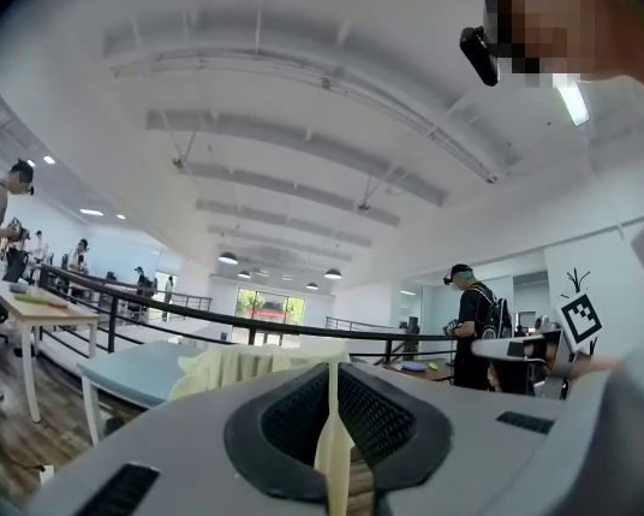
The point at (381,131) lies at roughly 91 inches from the camera.
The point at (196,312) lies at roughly 50 inches from the camera.
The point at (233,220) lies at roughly 218 inches from the camera.
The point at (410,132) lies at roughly 86 inches from the camera.
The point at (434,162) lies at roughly 101 inches from the camera.
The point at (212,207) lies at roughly 190 inches from the camera.
